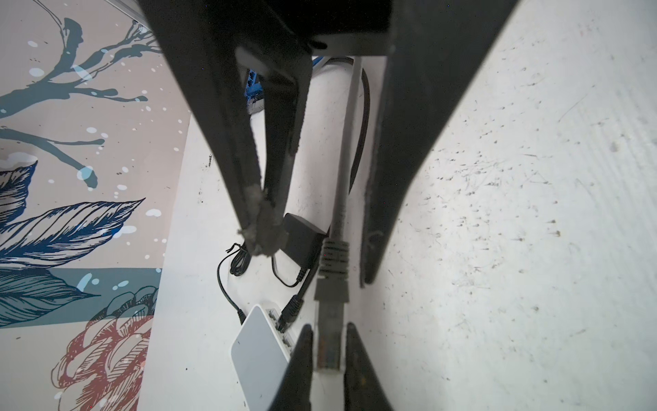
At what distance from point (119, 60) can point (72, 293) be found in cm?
47.8

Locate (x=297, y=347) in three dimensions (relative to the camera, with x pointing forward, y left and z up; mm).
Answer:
(79, 10, -47)

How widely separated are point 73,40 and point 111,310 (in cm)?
52.1

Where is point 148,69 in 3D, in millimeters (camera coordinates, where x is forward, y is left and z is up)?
(581, 451, 309)

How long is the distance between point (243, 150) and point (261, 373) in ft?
0.752

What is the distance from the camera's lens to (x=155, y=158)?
0.554 m

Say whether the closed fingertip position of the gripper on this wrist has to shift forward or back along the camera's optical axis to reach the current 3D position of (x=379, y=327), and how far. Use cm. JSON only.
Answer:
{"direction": "forward", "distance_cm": 8.9}

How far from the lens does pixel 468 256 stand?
158 millimetres

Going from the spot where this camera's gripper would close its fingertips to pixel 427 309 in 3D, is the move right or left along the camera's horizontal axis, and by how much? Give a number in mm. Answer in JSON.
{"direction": "right", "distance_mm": 73}

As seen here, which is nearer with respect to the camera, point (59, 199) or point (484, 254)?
point (484, 254)

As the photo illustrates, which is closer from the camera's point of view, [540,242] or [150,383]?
[540,242]

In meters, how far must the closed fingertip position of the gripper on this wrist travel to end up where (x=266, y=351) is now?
0.161

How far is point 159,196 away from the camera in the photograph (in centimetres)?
54.1

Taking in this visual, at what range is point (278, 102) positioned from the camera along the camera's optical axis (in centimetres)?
9.5

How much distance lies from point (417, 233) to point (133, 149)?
62.8 cm

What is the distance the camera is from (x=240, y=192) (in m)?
0.067

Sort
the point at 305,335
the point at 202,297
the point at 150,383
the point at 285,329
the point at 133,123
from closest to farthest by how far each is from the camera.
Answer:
the point at 305,335 → the point at 285,329 → the point at 202,297 → the point at 150,383 → the point at 133,123

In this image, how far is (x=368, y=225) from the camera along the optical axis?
0.059m

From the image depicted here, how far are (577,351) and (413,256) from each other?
9.4cm

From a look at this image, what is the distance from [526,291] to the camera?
0.137 m

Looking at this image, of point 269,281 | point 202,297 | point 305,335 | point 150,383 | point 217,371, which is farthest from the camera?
point 150,383

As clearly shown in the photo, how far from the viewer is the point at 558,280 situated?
130mm

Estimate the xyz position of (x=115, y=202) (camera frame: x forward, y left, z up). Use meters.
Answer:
(0.479, 0.440, -0.005)

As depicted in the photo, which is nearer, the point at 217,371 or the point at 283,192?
the point at 283,192

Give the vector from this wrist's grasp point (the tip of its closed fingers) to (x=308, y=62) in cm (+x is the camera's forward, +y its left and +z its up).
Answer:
(0.5, 0.7, 10.6)

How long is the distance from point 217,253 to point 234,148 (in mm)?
342

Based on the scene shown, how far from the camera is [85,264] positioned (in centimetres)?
42.4
